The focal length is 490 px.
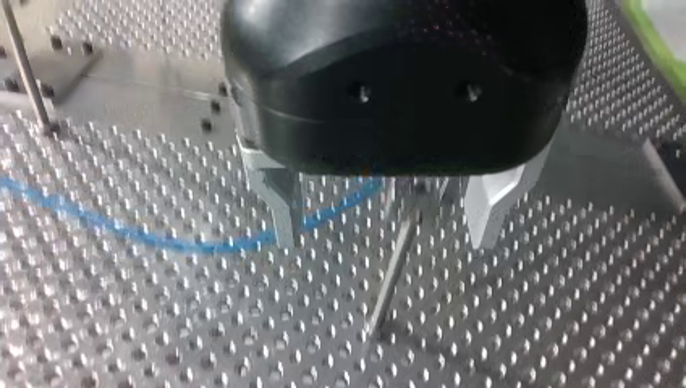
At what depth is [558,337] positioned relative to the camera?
0.34 m

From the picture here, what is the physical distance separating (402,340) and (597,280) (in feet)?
0.56

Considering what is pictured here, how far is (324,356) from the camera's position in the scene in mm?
304

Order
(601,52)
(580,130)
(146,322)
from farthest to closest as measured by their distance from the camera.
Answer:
(601,52) > (580,130) > (146,322)

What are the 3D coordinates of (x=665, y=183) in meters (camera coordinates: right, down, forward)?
(0.312, -0.021, 0.484)

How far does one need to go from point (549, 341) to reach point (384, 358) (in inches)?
4.62

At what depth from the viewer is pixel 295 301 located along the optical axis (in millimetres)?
328

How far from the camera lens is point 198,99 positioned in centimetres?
46.6

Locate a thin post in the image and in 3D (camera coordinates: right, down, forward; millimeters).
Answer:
(397, 257), at (27, 29, 270)

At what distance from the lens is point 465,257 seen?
37.8cm

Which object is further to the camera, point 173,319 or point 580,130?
point 580,130

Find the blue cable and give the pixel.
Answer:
(160, 238)

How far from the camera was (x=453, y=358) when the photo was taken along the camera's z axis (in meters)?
0.32

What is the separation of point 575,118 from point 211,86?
38.8 cm

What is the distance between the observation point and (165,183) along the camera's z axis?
0.39m

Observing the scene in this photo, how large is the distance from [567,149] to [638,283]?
6.43 inches

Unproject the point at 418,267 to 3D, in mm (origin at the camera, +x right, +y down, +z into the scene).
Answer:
(52, 46, 361)

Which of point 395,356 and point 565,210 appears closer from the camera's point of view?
point 395,356

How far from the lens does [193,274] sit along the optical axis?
33.1 cm
